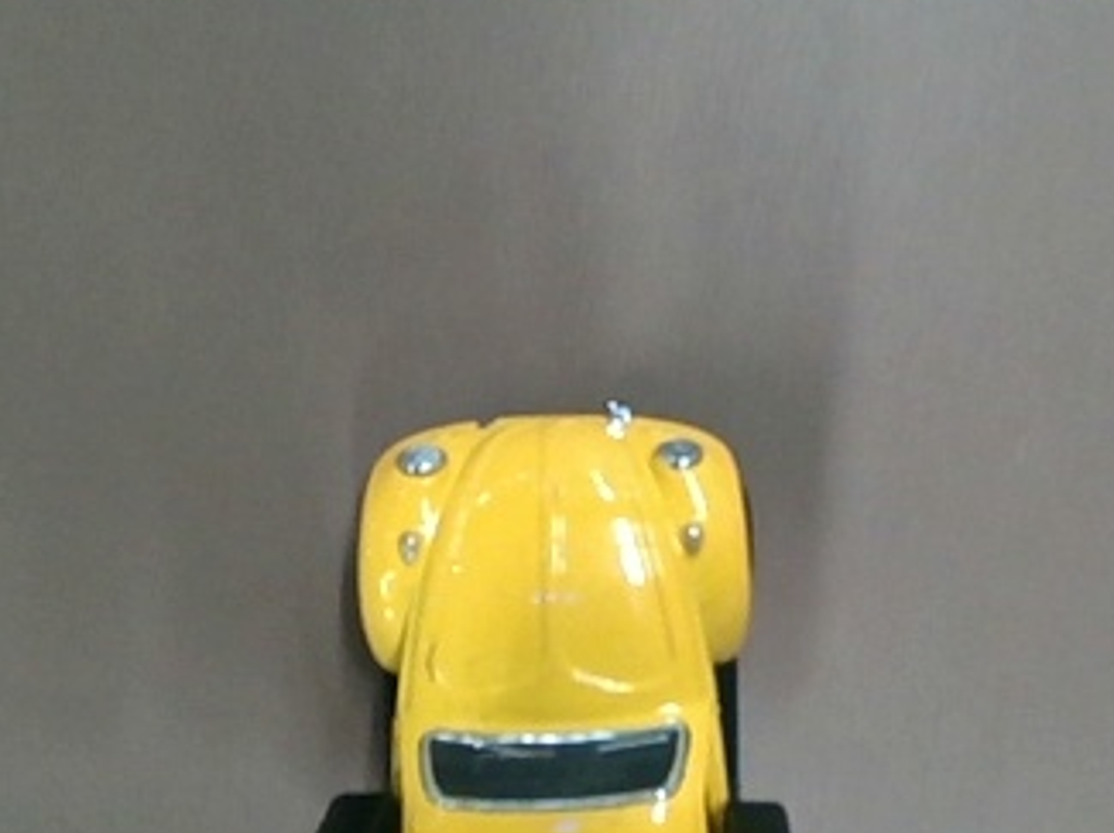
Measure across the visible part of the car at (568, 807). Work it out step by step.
Physical size ≈ 3.5 cm
Opposite edges: (402, 807), (724, 807)
Size in the image = 724 − 402 = 322 px
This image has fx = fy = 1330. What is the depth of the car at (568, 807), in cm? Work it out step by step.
Distance from the camera = focal length × physical size ÷ size in the image = 1330 × 3.5 ÷ 322 = 14.5 cm
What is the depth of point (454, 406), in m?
0.173
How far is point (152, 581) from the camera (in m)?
0.170
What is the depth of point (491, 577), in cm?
14.5
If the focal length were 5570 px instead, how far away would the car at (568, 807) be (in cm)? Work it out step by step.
Distance from the camera = focal length × physical size ÷ size in the image = 5570 × 3.5 ÷ 322 = 60.5 cm
